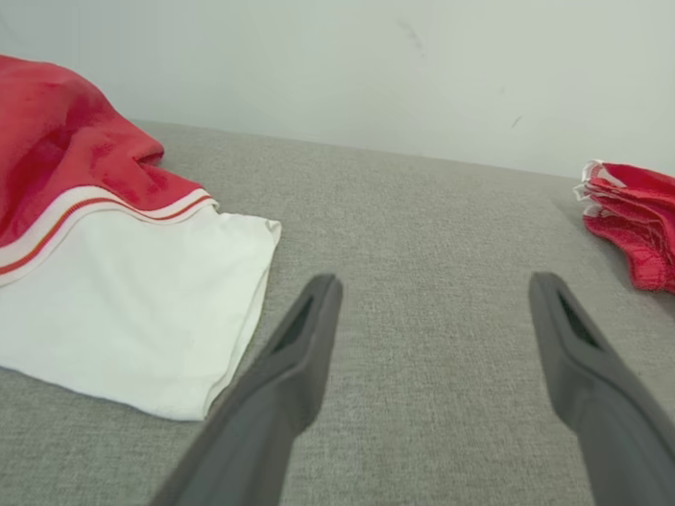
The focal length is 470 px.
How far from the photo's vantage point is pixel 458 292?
0.256 metres

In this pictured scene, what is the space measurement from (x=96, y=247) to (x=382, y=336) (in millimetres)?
135

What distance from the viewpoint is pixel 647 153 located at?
2.062 feet

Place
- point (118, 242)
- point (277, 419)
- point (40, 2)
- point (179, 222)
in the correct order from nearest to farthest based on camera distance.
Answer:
point (277, 419) < point (118, 242) < point (179, 222) < point (40, 2)

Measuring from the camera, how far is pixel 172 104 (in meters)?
0.595

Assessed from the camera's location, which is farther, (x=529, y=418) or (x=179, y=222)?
(x=179, y=222)

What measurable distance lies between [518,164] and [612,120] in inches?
5.72

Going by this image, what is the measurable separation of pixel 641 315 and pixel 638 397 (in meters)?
0.237

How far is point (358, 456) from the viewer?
18.0 centimetres

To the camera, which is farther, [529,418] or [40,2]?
[40,2]

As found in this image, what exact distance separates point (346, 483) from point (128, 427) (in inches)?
3.23

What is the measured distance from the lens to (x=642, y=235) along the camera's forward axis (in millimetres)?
284

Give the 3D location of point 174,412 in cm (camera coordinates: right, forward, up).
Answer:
(-5.9, 18.6, -5.9)

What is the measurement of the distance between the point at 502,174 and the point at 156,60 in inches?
16.12

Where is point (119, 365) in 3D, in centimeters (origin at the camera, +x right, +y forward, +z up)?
(-8.4, 20.1, -4.4)

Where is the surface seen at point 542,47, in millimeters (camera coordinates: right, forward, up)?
(254, 552, 259)

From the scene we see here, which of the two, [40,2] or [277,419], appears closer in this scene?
[277,419]

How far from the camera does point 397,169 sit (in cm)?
39.3

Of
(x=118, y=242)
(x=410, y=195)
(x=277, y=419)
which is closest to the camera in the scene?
(x=277, y=419)

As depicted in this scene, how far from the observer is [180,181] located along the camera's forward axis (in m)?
0.298

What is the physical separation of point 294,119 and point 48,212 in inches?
15.90

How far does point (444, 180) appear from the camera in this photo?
380 millimetres

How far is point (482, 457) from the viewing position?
183 millimetres
